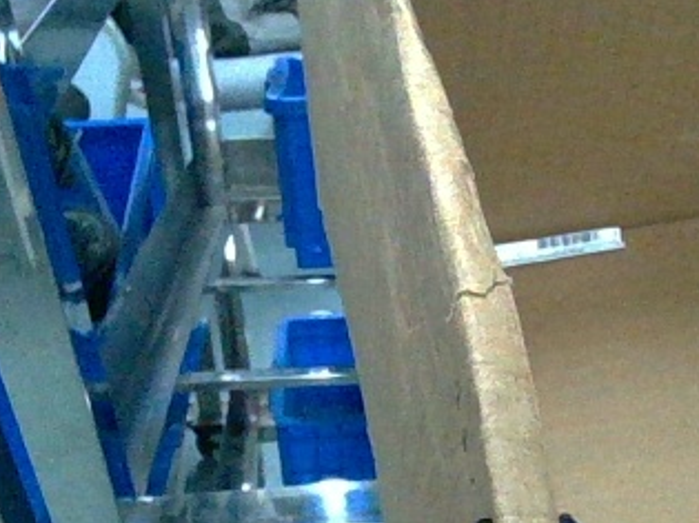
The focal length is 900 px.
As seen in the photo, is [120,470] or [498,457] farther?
[120,470]

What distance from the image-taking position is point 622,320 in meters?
0.33

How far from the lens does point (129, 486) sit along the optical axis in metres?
0.49

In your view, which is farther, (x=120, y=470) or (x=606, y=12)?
(x=120, y=470)

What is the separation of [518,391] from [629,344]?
0.25m

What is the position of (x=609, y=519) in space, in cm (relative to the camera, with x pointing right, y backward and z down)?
(8.3, -27.6, 8.3)

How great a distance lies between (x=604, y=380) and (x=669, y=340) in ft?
0.10

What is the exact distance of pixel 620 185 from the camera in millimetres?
336

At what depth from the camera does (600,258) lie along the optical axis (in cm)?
34.8

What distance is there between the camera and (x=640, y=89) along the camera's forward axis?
30.0 cm

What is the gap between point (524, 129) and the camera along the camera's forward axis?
309mm

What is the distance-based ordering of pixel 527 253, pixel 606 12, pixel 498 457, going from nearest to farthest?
pixel 498 457, pixel 606 12, pixel 527 253

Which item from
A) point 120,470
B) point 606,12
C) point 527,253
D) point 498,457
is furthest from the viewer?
point 120,470

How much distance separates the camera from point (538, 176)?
1.078 ft

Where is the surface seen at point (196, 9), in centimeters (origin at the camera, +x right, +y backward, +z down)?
(-16.8, -106.5, -28.1)

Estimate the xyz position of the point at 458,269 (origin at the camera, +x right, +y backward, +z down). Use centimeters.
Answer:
(1.2, -9.6, 0.1)

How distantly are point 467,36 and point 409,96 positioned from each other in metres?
0.17

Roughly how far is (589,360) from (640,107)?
91mm

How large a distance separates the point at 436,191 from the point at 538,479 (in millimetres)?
35

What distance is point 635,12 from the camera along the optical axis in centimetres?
27.4

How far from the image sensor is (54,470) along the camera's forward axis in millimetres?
445

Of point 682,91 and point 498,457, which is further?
point 682,91

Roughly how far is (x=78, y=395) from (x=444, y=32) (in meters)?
0.25
